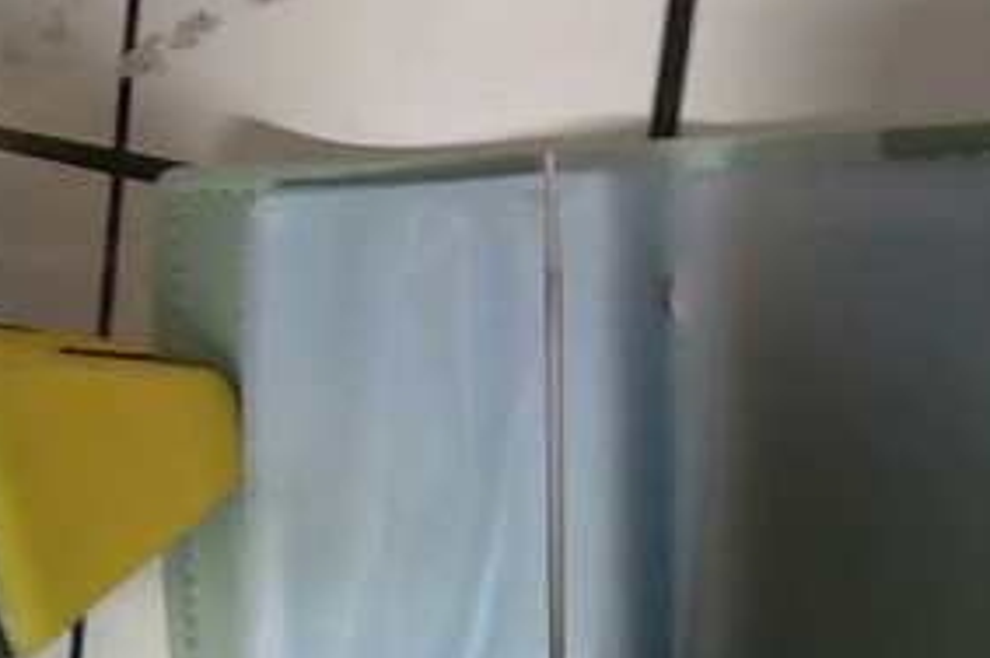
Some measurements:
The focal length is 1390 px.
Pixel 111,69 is 0.0 cm above the floor.
